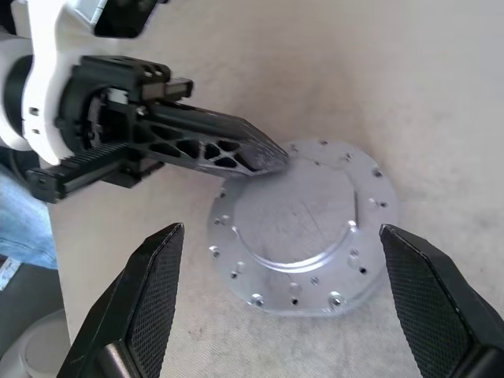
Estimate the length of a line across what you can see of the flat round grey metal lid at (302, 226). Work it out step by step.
True span ≈ 9.2 cm
Edge pixels: (300, 315), (304, 139)
Span in pixels = √((304 - 300)² + (315 - 139)²) = 176 px
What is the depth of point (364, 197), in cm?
15.2
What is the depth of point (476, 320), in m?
0.062
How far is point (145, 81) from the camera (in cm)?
13.8
